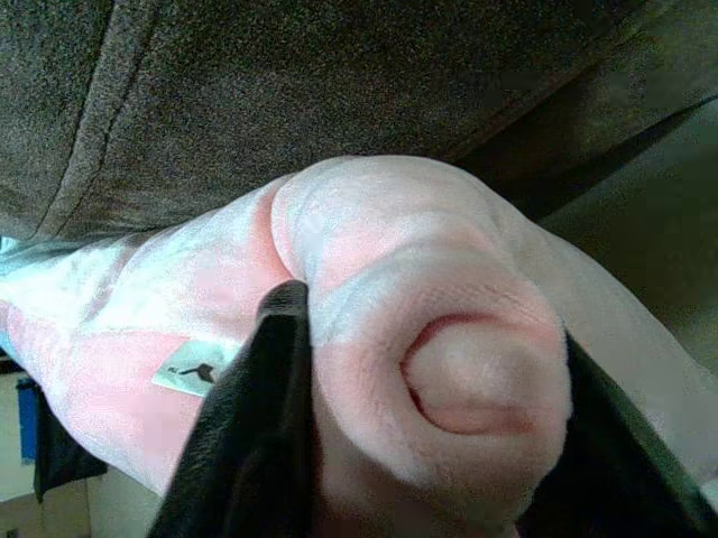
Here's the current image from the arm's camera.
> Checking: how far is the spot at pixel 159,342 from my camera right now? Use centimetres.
12.0
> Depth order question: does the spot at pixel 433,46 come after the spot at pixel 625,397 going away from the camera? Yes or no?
Yes
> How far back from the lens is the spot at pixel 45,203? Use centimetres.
14.5
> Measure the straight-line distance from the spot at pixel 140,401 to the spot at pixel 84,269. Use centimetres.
8.6
